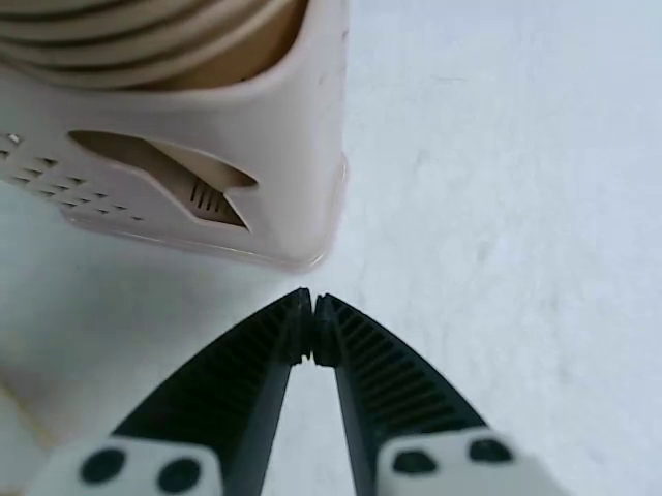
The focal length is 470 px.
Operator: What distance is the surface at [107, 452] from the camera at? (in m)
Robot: about 0.075 m
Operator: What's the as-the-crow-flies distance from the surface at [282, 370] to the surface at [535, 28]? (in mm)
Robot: about 249 mm
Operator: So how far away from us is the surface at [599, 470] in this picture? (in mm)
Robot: about 208 mm
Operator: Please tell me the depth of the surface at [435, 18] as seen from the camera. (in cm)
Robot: about 26.8 cm
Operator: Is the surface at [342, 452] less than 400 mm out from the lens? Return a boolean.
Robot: true
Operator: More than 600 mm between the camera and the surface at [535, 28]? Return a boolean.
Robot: false
